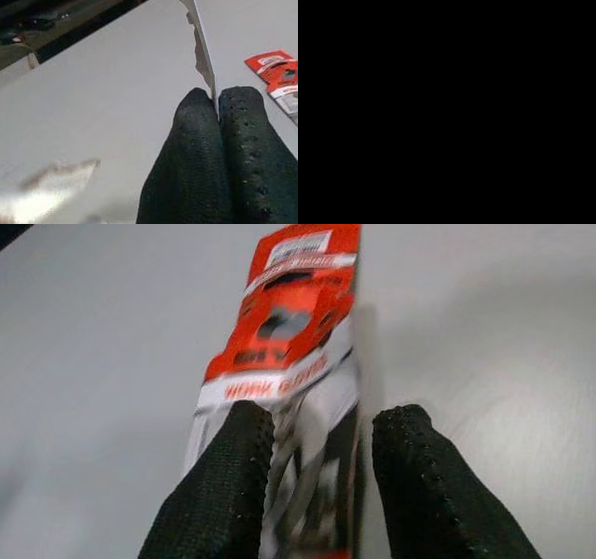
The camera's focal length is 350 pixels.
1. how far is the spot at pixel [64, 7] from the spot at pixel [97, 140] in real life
approx. 93.6 cm
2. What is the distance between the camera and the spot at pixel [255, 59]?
approx. 42.5 cm
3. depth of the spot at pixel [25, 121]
approx. 46.1 cm
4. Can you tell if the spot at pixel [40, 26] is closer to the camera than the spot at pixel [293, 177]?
no
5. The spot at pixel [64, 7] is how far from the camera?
approx. 120.0 cm
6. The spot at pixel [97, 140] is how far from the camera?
approx. 38.2 cm
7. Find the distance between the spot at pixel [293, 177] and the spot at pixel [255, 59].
approx. 38.8 cm
